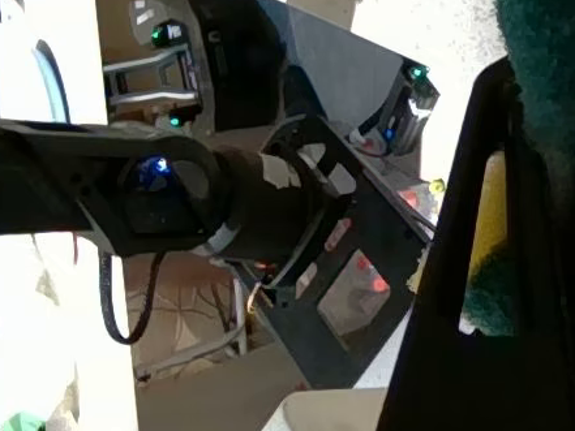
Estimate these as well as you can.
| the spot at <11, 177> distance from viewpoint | 57 cm. |
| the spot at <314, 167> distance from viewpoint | 70 cm. |
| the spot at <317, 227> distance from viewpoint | 67 cm. |
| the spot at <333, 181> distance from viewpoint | 68 cm. |
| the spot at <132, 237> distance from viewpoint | 61 cm. |
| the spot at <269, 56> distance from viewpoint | 256 cm. |
